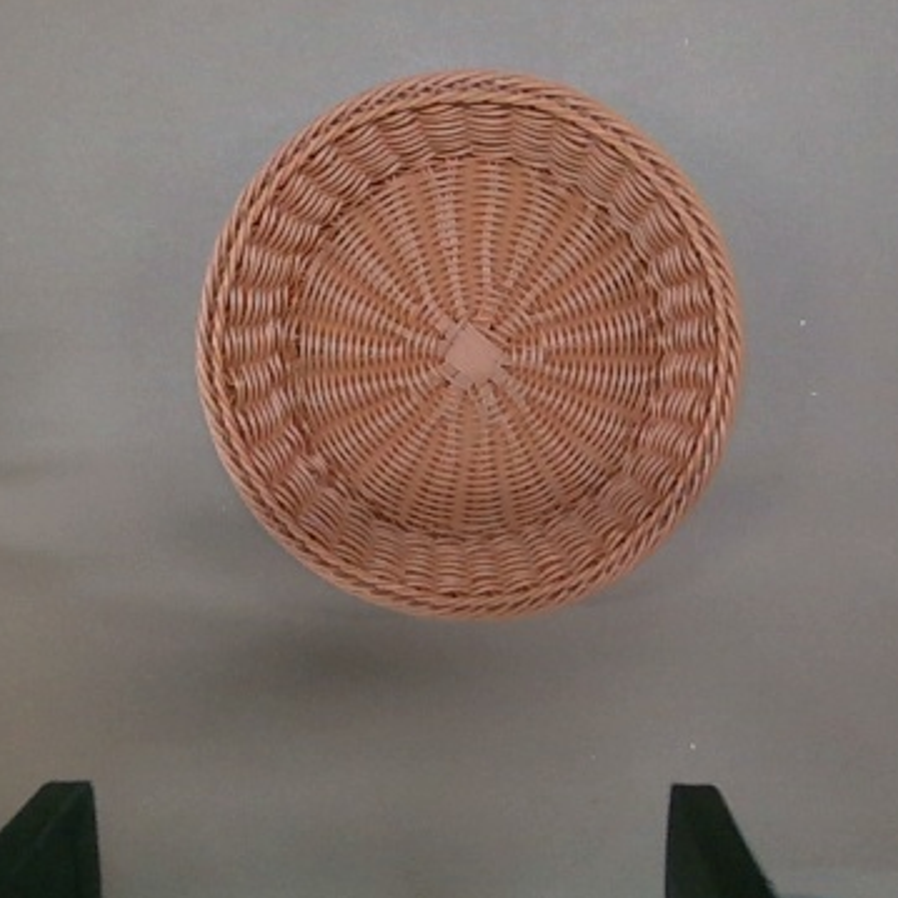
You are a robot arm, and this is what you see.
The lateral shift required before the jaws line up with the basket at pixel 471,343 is 2 cm to the right.
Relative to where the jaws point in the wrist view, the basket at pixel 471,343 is 7 cm up.
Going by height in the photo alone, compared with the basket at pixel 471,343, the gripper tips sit lower.
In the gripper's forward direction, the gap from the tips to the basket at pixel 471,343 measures 42 cm.
